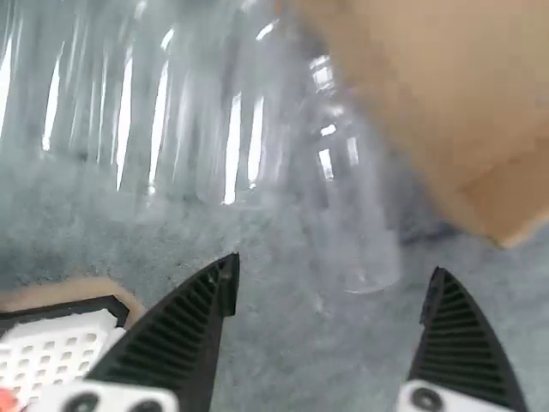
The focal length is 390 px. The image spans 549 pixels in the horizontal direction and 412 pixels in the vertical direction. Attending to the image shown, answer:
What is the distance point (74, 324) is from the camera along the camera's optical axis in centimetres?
19.5

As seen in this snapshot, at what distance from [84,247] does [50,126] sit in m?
0.062

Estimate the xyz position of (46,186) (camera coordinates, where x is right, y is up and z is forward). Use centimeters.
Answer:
(-11.7, 1.0, 19.3)

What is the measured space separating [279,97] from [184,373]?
0.144 metres

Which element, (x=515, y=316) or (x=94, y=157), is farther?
(x=515, y=316)

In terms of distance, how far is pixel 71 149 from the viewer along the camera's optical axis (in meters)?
0.190

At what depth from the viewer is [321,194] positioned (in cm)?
21.0

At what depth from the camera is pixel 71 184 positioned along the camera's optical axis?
194mm

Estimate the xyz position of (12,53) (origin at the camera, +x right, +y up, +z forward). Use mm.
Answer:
(-124, 71, 178)

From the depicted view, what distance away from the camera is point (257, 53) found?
0.619ft

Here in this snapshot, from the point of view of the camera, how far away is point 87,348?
0.642 ft

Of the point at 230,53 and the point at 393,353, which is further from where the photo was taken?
the point at 393,353

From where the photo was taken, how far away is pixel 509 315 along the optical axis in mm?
242

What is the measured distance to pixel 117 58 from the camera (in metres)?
0.183

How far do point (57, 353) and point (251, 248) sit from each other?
0.109 metres

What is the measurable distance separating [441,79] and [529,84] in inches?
1.96
